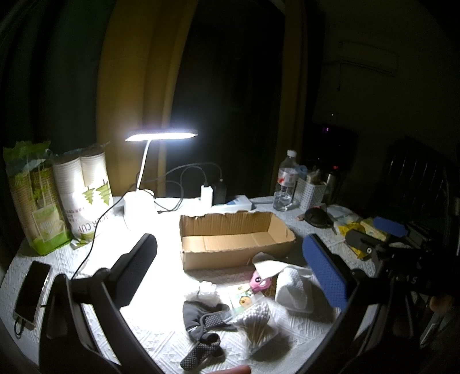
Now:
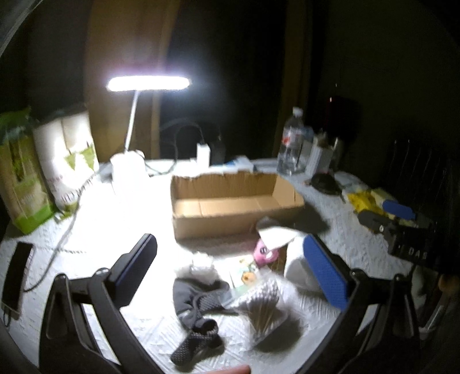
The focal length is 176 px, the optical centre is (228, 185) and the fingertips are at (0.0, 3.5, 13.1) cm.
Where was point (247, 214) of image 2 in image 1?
[245, 249]
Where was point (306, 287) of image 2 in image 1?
[294, 309]
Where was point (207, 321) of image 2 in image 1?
[211, 335]
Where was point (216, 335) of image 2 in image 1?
[218, 346]
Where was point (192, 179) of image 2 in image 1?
[197, 218]
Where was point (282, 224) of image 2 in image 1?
[275, 258]
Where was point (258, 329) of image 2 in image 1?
[253, 341]
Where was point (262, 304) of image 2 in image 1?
[256, 321]
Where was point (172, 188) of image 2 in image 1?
[180, 227]
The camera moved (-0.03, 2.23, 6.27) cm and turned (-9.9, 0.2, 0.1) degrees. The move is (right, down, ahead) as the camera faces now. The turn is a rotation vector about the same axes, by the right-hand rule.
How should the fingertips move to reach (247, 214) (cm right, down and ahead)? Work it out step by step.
Match in image 1: (245, 249)
Lens distortion: small
Without the rotation = (245, 249) rotated by (9.9, -0.2, -0.1) degrees = (244, 216)
Parallax in x = 244 - 247 = -3 px, too small to triangulate
Estimated depth ≈ 29.7 cm
Right of the camera = (x - centre x) × depth / focal length = (247 - 228) × 29.7 / 176 = 3.2 cm
Down from the camera = (y - centre y) × depth / focal length = (214 - 185) × 29.7 / 176 = 4.9 cm
From the fingertips = (right, down, depth) - fingertips = (3.2, 4.9, 29.7) - (0.0, 3.5, 13.1) = (3.2, 1.4, 16.6) cm
Is that point where the fingertips would close? no
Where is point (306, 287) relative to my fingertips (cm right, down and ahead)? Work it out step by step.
Match in image 1: (294, 309)
Lens distortion: too large to triangulate
Estimated depth ≈ 22.6 cm
Right of the camera ≈ 12.3 cm
Down from the camera ≈ 16.2 cm
From the fingertips = (right, down, depth) - fingertips = (12.3, 16.2, 22.6) - (0.0, 3.5, 13.1) = (12.3, 12.7, 9.5) cm
Is that point where the fingertips would close? no
